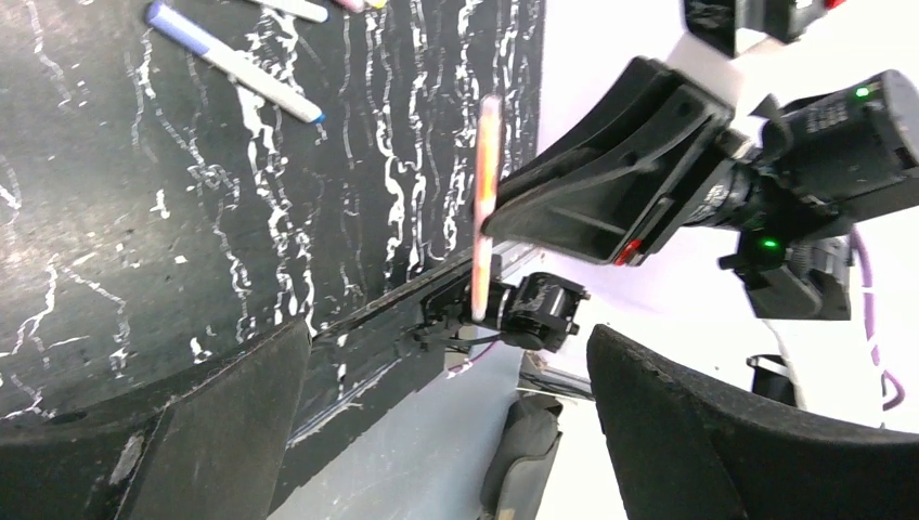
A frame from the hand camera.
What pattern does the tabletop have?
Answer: It has a marble-like pattern of jagged white veins and specks.
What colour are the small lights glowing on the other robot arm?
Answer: The small glowing lights on that arm are green.
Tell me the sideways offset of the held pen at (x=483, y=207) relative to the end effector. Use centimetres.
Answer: Right by 1.8 centimetres
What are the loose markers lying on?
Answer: They are lying on a dark tabletop.
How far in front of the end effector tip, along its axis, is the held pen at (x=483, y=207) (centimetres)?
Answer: Approx. 9.5 centimetres
